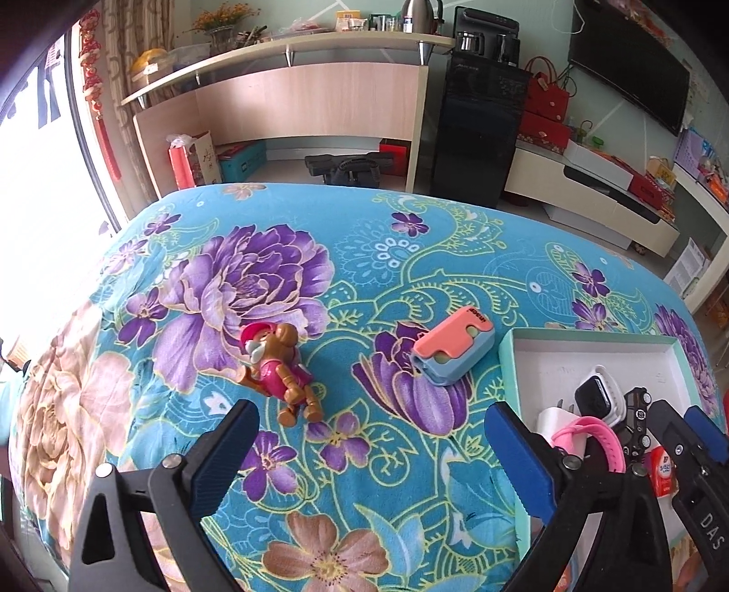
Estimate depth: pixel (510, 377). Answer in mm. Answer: 183 mm.
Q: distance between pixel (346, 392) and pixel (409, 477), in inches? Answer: 3 in.
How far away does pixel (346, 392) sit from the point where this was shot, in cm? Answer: 20 cm.
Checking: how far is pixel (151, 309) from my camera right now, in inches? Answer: 9 in.
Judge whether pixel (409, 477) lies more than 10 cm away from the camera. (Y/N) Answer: Y.
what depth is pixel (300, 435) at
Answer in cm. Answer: 17 cm.
